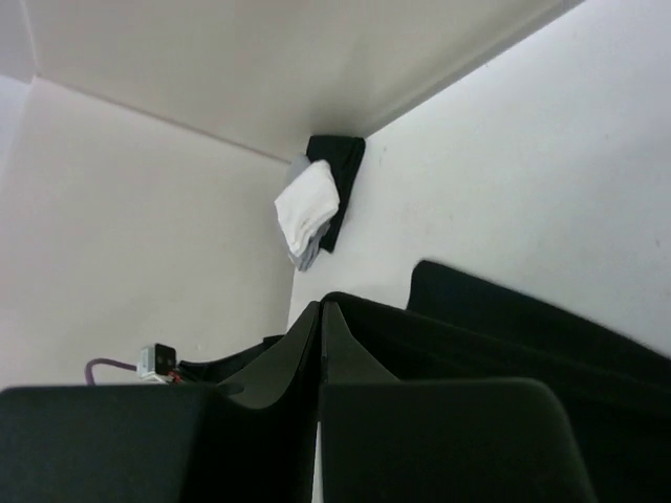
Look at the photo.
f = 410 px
Tell me how far into the scene the surface at x=48, y=255 sits, measured from the camera.

roughly 73.5 centimeters

Does the camera see the surface at x=53, y=81 from a shorter distance than the surface at x=539, y=337?

no

Need the closer of the surface at x=123, y=396 and the surface at x=202, y=245 to the camera.

the surface at x=123, y=396

Depth estimate for the surface at x=358, y=66, please.

roughly 61.4 centimeters

Find out if the surface at x=308, y=15 is farther than 20 centimeters from the camera

yes

How long would a straight line from the surface at x=202, y=245 to the surface at x=358, y=66 be?

roughly 49.5 centimeters

From the surface at x=308, y=15, how far is the surface at x=53, y=81?

roughly 54.5 centimeters

